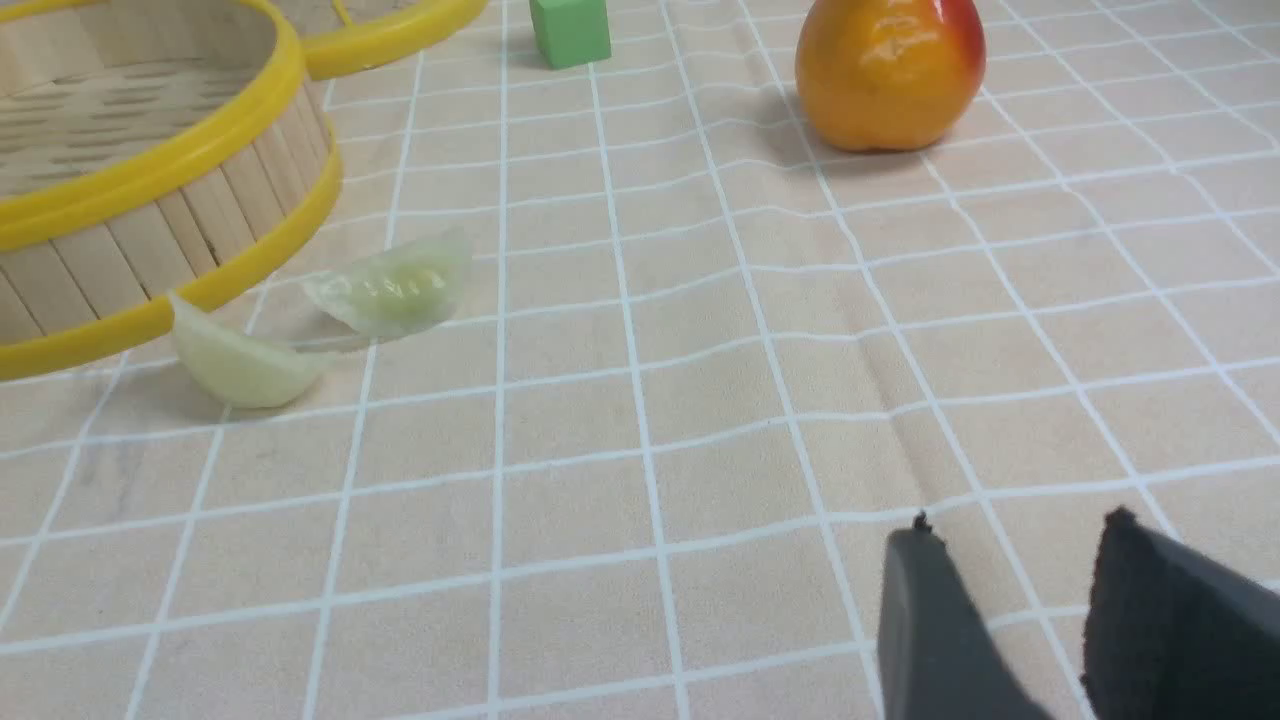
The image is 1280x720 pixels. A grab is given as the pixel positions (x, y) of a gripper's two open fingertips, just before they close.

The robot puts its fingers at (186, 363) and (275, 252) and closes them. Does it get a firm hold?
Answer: No

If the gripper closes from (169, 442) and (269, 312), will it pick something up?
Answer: Yes

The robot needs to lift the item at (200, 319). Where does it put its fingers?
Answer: [[223, 419], [276, 337]]

